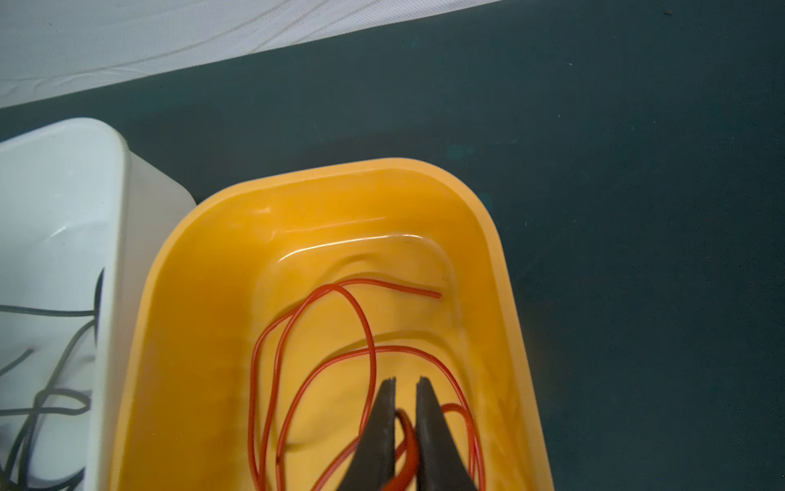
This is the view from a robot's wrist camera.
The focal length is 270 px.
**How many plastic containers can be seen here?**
There are two containers, one yellow and one white.

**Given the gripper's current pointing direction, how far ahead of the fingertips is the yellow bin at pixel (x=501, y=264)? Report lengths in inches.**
~1.2 in

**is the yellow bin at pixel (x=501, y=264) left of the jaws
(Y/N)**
N

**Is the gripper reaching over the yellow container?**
Yes, the dark gripper tips are over the yellow container.

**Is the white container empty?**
No, it has dark cords in it.

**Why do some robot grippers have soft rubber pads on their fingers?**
Soft rubber pads add grip and help keep objects from slipping or being damaged.

